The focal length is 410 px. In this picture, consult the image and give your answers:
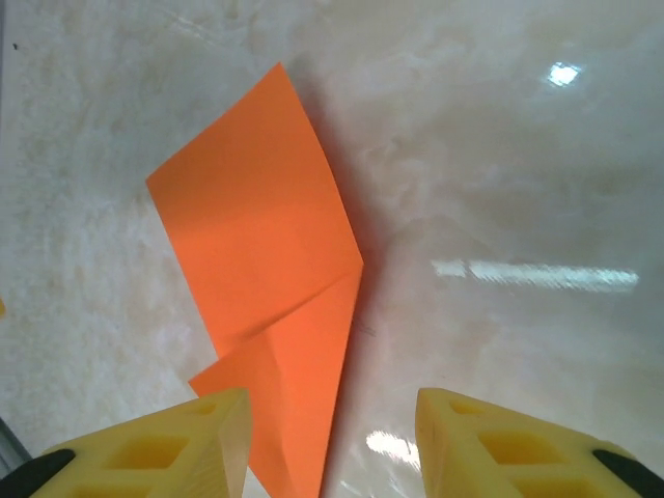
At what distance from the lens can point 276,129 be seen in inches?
6.87

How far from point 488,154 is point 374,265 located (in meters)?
0.06

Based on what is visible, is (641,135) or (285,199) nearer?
(641,135)

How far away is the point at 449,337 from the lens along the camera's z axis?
0.457ft

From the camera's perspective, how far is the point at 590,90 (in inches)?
4.53

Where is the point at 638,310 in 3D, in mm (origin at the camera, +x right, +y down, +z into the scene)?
(81, 15, 107)

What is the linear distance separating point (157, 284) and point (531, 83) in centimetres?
24.0

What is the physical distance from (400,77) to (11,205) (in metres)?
0.56

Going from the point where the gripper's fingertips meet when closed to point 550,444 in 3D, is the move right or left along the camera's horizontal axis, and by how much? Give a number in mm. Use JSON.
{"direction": "right", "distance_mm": 35}

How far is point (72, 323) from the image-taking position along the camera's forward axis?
368 millimetres

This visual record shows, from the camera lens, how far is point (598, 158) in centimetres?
11.3

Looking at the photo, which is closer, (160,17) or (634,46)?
(634,46)

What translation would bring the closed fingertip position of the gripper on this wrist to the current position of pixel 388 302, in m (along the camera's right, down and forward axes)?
(0.021, -0.017, 0.062)

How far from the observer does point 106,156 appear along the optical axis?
329mm

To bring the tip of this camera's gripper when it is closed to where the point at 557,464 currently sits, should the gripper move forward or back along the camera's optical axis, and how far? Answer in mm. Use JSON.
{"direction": "back", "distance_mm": 34}

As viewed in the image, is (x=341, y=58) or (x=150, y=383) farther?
(x=150, y=383)

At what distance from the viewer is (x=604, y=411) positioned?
0.11m

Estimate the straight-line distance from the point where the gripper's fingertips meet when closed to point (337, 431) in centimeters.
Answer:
8.5

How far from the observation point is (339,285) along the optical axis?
0.528 ft

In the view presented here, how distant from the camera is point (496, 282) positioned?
0.13 m

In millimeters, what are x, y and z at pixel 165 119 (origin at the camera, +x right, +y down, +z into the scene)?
(-111, -89, 269)

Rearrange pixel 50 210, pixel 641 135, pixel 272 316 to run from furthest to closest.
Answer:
1. pixel 50 210
2. pixel 272 316
3. pixel 641 135

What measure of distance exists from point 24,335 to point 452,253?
1.707ft

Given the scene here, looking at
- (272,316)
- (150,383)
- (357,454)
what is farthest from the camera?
(150,383)

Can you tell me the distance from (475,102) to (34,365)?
506 millimetres

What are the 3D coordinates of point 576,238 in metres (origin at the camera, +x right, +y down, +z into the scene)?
(0.070, -0.004, 0.116)

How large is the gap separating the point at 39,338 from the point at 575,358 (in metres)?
0.50
